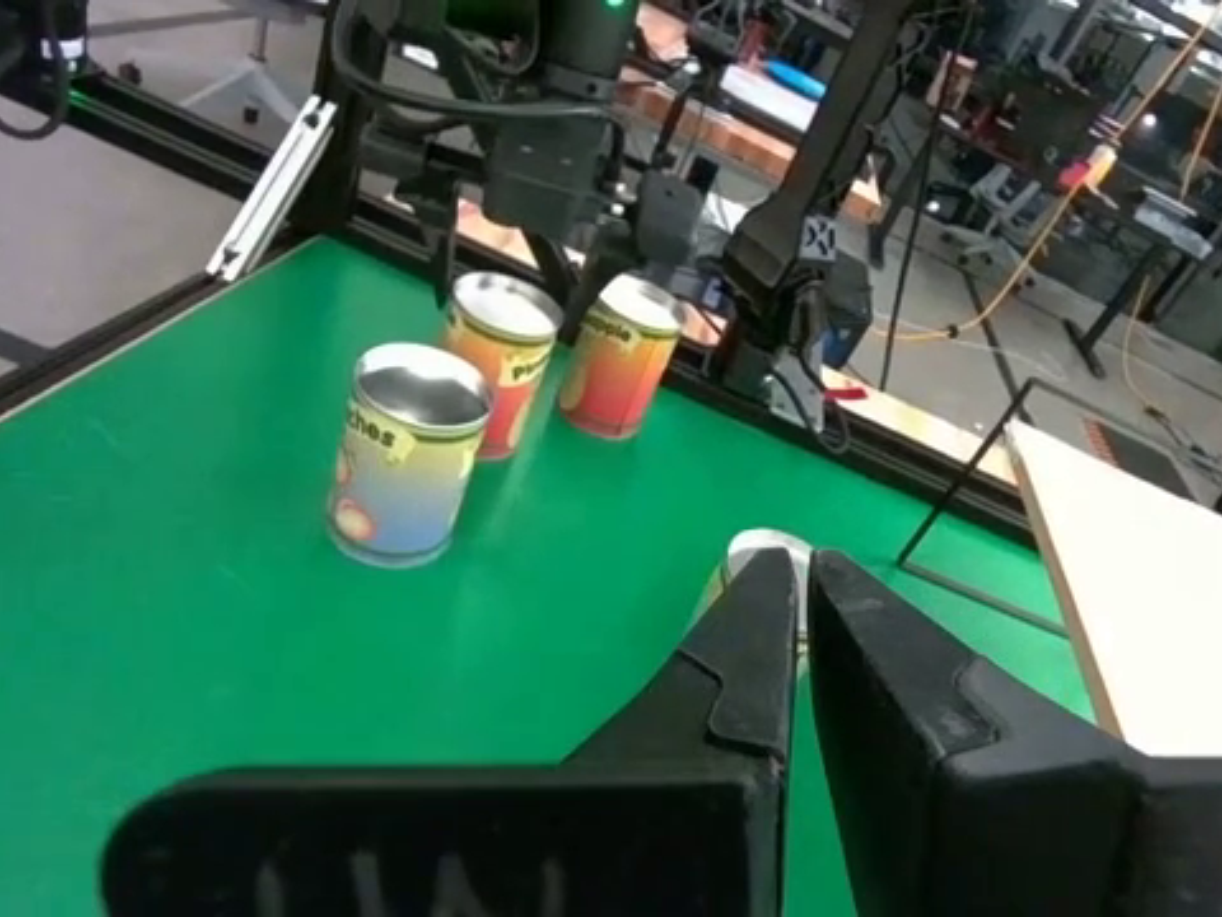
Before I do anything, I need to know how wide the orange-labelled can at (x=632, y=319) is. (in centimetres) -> 6.4 cm
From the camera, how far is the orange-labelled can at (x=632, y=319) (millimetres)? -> 579 mm
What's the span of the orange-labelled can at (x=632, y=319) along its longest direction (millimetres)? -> 117 mm
